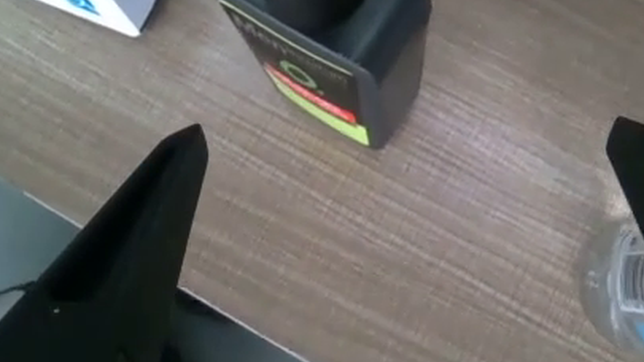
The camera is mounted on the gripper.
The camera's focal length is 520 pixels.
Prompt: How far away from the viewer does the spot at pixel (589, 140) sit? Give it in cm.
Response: 23.5 centimeters

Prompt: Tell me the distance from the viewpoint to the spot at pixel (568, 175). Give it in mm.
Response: 234 millimeters

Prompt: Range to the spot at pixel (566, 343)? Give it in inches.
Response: 8.7 inches

